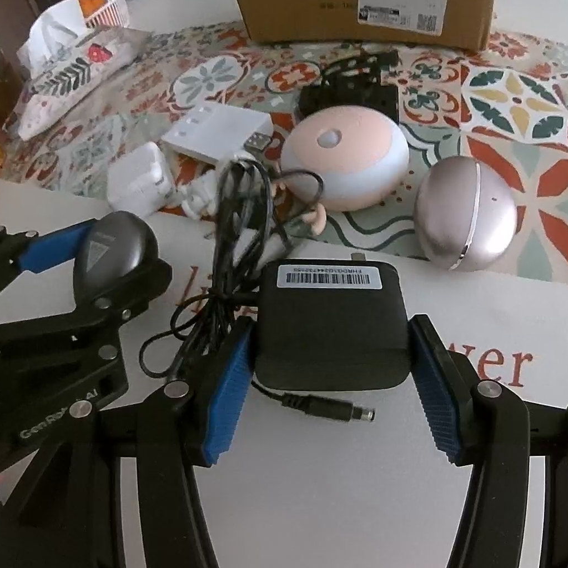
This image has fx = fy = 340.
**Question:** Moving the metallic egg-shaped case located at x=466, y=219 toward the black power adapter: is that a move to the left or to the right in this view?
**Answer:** left

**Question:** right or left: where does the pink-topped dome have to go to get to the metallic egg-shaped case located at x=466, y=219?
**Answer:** right

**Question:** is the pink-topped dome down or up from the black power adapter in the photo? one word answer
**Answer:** up

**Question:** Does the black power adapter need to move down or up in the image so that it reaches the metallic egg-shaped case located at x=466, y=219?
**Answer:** up

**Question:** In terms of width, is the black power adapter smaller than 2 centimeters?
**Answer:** no

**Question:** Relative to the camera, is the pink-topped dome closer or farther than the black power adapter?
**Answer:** farther

